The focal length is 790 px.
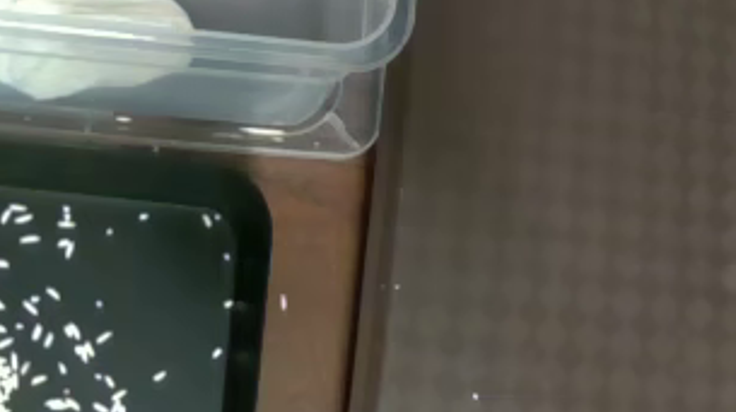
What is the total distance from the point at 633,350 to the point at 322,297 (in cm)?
14.1

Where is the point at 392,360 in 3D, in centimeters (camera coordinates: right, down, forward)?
(1.0, 6.4, 32.3)

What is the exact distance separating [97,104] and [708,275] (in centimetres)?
27.8

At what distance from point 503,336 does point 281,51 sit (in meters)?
0.166

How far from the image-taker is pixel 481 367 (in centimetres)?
33.1

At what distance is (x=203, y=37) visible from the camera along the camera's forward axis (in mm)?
230

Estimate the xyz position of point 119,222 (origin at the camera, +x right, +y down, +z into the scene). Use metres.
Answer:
(-0.100, 0.007, 0.310)

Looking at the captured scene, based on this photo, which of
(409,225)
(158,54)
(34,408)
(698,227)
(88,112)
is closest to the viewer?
(158,54)

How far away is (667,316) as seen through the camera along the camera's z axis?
356 mm

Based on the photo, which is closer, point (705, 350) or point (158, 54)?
point (158, 54)

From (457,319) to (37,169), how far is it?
181 millimetres

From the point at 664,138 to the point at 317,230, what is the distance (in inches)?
6.76

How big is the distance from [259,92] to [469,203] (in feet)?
0.349

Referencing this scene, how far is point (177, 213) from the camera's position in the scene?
0.316 meters

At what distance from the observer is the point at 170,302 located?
0.308 m

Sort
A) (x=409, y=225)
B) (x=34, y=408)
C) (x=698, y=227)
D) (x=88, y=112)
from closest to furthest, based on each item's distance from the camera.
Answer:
(x=34, y=408) < (x=88, y=112) < (x=409, y=225) < (x=698, y=227)

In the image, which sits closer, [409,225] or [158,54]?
[158,54]

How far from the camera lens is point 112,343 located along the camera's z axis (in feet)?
0.982

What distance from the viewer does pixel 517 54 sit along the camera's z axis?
366 mm

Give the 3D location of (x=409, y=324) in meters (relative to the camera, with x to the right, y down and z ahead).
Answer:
(0.017, 0.050, 0.328)

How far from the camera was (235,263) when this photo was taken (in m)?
0.317

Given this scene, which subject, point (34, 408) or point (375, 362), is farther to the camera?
point (375, 362)

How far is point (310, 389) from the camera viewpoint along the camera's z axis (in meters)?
0.313
